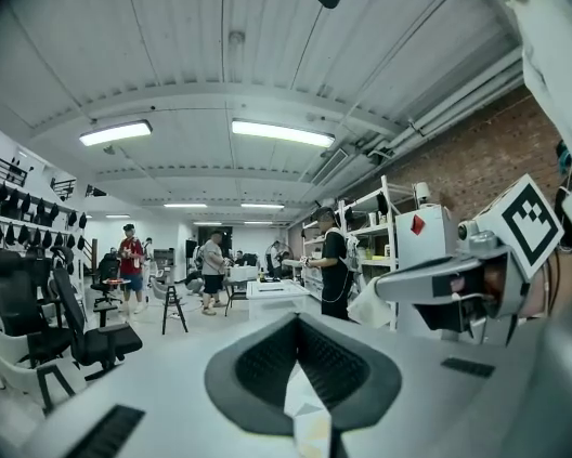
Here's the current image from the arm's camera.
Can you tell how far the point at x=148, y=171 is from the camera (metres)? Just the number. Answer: 2.757
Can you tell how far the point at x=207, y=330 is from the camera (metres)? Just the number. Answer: 2.058
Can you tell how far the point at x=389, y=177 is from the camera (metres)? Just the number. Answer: 2.273
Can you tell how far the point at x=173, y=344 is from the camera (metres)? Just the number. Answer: 1.504
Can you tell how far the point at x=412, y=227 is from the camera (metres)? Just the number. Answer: 1.309
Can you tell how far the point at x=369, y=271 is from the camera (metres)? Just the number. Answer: 2.150
